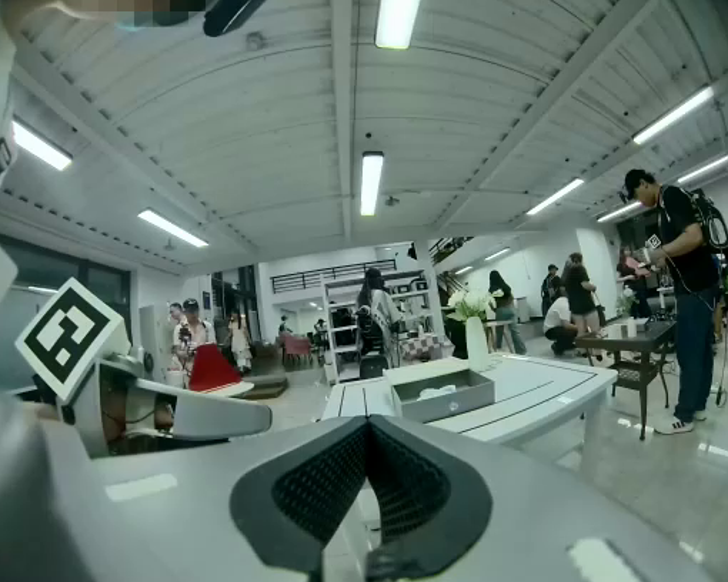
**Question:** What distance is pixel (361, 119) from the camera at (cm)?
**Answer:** I'd estimate 180.0 centimeters.

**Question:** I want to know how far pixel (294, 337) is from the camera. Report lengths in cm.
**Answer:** Roughly 420.2 centimeters from the viewpoint.

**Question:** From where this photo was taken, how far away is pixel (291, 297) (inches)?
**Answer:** Maybe 163.4 inches.

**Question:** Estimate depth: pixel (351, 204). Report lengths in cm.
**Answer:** Roughly 318.0 centimeters.

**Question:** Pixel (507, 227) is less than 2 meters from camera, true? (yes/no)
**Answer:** no

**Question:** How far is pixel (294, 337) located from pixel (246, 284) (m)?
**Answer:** approx 1.564 meters

